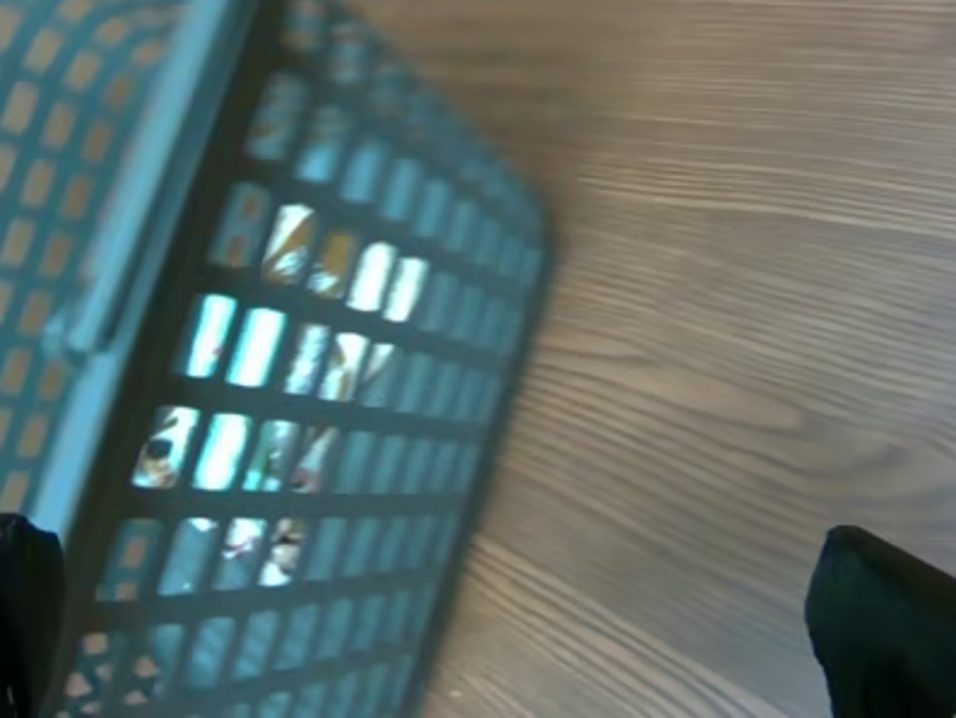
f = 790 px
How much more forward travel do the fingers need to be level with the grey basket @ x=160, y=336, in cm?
11.9 centimetres
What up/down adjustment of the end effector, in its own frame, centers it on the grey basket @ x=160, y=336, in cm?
3.6 centimetres down
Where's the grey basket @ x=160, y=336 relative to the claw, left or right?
Left
